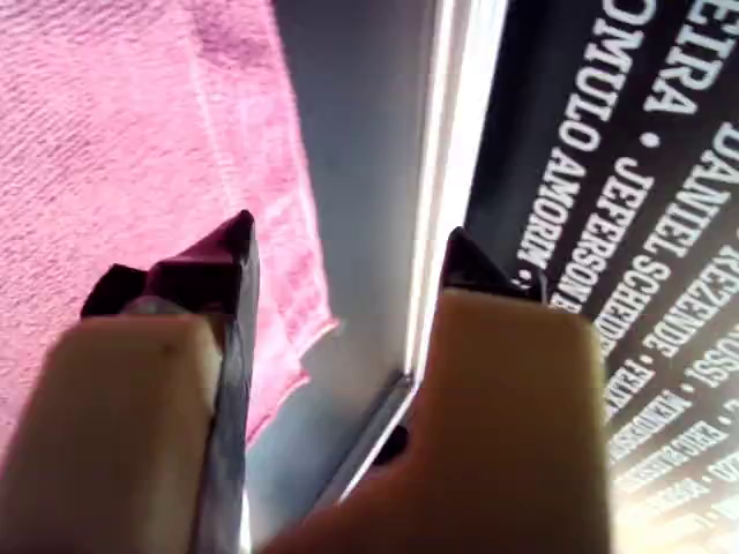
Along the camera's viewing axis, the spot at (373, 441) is 66.0 cm out.
